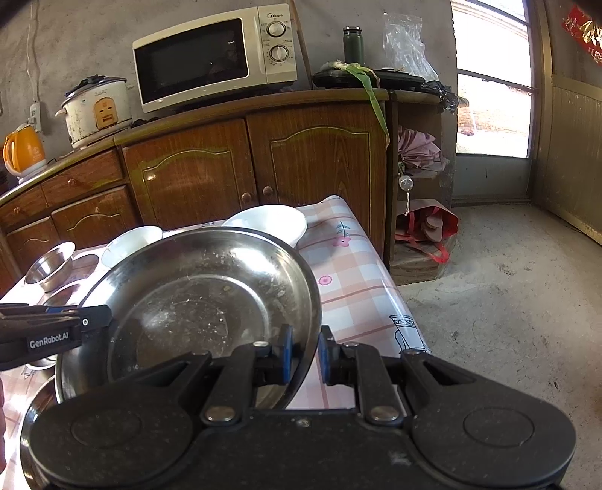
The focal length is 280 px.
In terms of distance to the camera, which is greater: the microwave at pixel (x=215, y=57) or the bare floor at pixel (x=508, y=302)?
The bare floor is the farther one.

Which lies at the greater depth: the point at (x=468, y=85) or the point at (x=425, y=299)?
The point at (x=468, y=85) is further away.

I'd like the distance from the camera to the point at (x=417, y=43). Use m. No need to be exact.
Roughly 0.71 m.

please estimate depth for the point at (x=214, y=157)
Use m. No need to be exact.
Close to 0.69 m.

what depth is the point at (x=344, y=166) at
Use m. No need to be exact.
0.74 m.

